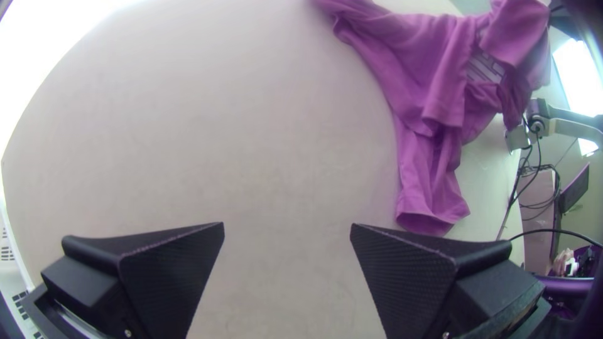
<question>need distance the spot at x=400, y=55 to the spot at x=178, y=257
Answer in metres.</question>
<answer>roughly 0.322 m</answer>
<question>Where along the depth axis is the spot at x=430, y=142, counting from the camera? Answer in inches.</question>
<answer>roughly 8.8 in</answer>
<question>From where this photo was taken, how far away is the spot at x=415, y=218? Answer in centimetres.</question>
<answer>roughly 20.9 cm</answer>
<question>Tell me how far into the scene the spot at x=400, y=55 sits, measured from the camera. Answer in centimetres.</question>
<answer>roughly 23.6 cm</answer>
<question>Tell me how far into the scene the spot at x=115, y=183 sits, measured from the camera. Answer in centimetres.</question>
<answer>roughly 17.5 cm</answer>
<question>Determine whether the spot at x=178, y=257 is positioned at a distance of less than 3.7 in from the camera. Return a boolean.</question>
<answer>true</answer>
